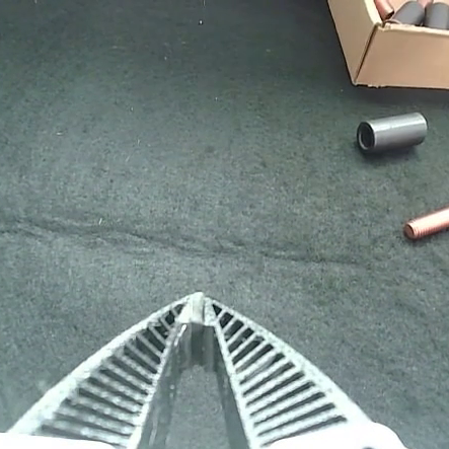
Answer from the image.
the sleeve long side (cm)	4
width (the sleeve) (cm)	2
